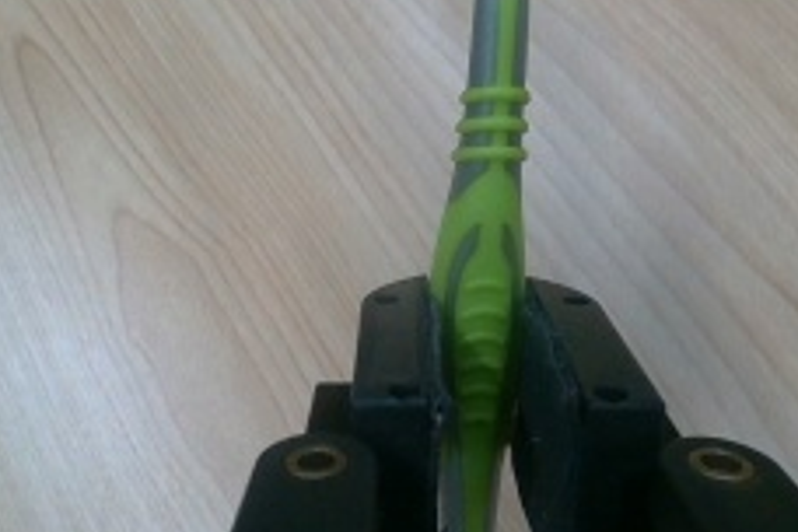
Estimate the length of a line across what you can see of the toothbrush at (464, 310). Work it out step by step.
Physical size ≈ 1.1 cm
Endpoints: (434, 310), (518, 312)
Size in the image = sqrt((518 - 434)^2 + (312 - 310)^2) = 84 px
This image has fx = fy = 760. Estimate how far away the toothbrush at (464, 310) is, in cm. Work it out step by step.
Distance = focal length * physical size / size in the image = 760 * 1.1 / 84 = 10.0 cm
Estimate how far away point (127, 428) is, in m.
0.176
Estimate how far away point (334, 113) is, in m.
0.196
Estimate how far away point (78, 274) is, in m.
0.186
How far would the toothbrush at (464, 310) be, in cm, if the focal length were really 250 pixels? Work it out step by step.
Distance = focal length * physical size / size in the image = 250 * 1.1 / 84 = 3.3 cm
